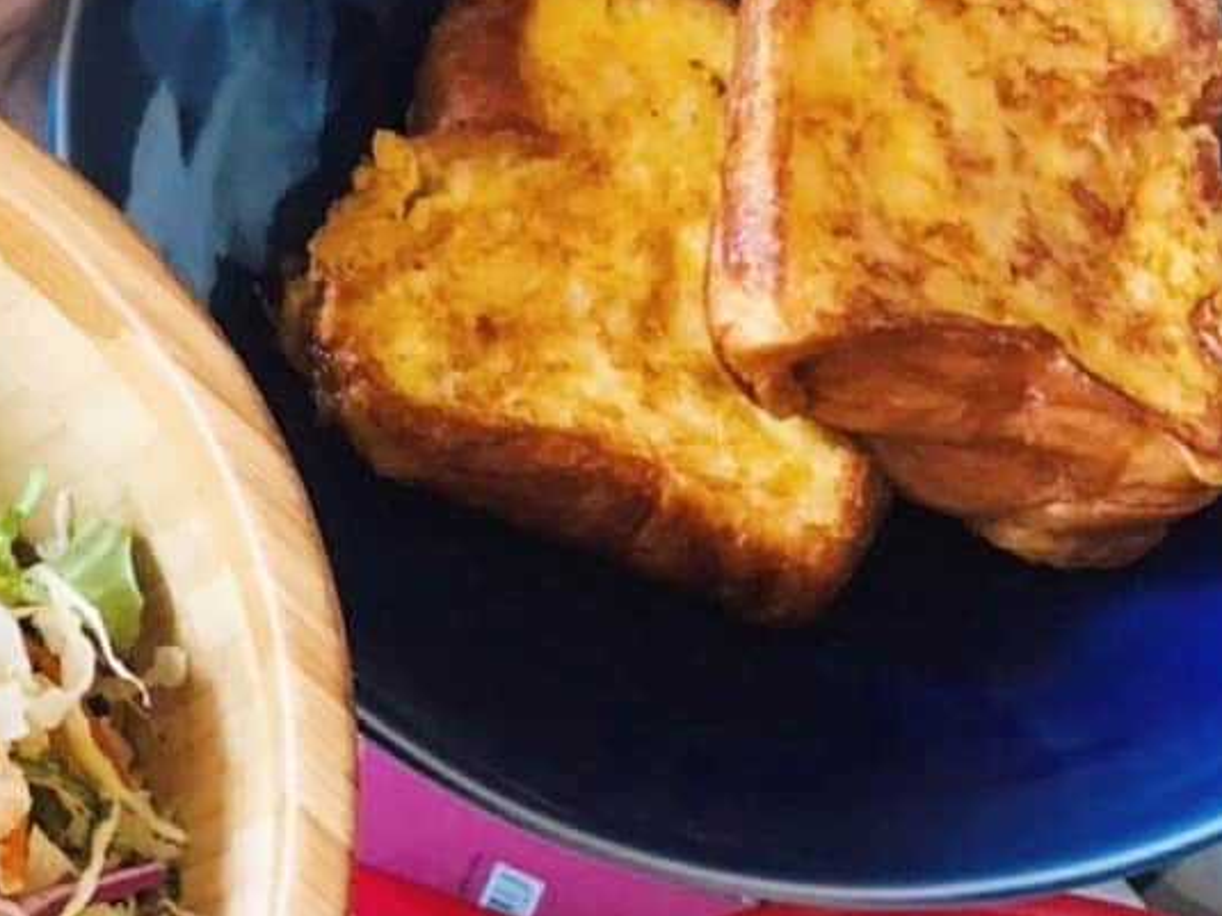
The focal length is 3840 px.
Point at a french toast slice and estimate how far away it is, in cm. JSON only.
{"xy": [572, 293], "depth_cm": 63.8}
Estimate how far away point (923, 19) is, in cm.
63.2
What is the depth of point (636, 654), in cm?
63.7
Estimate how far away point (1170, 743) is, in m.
0.61
